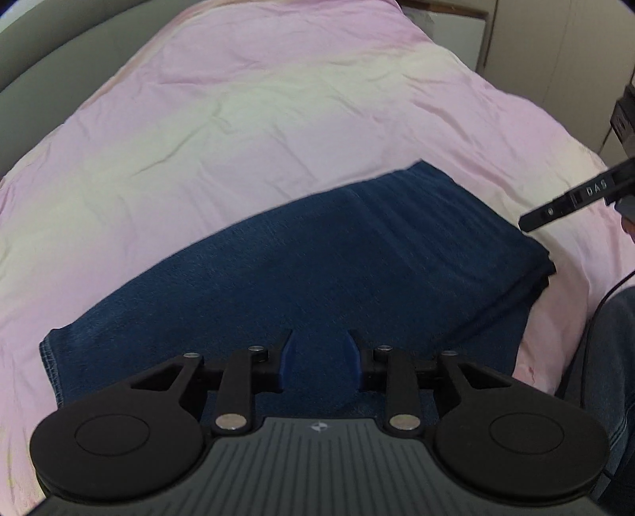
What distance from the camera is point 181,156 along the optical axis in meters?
0.39

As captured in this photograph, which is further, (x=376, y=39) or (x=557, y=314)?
(x=376, y=39)

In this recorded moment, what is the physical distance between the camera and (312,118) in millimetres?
427

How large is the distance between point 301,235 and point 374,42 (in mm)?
667

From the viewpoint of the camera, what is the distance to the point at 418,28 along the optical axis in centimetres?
70.9

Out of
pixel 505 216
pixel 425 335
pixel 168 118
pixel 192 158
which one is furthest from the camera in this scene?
pixel 168 118

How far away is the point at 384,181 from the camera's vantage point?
31.1 cm

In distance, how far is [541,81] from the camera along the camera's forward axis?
1.08 metres

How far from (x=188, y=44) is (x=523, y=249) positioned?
2.717ft

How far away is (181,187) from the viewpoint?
357 mm

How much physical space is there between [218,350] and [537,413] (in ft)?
0.73

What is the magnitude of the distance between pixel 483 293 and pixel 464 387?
203mm

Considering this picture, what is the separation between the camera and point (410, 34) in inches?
26.45

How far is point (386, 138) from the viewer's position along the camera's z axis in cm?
40.4

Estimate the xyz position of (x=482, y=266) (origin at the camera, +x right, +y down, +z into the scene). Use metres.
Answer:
(0.158, 0.001, 0.255)

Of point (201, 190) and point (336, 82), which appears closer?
point (201, 190)

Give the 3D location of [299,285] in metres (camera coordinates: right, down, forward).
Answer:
(-0.017, 0.016, 0.249)

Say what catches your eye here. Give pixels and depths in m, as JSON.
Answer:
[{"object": "wrinkled pink sheet", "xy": [246, 119], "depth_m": 0.429}]
